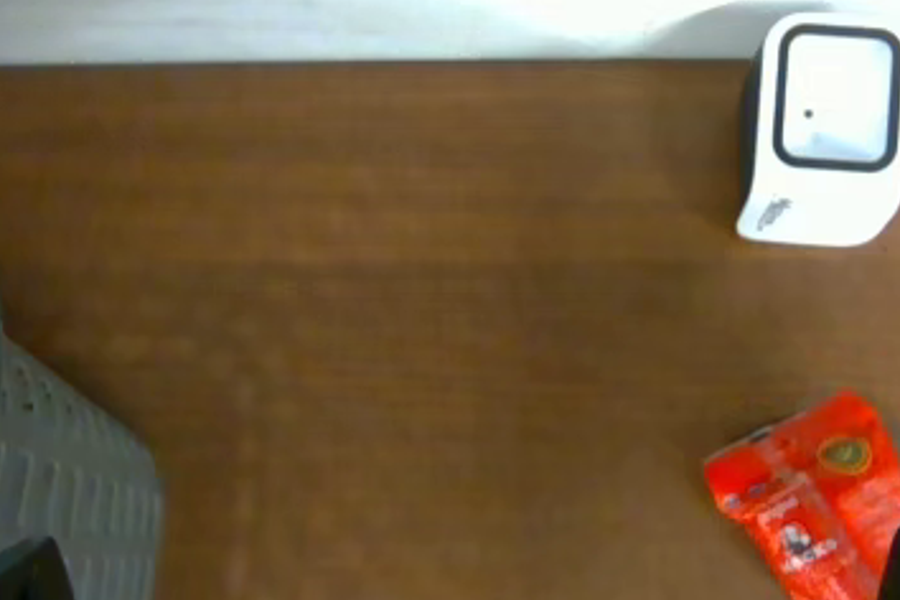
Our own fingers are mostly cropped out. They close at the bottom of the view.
[request] how far r the fingers from the red packet
A rough figure will do.
[reply] 41 centimeters.
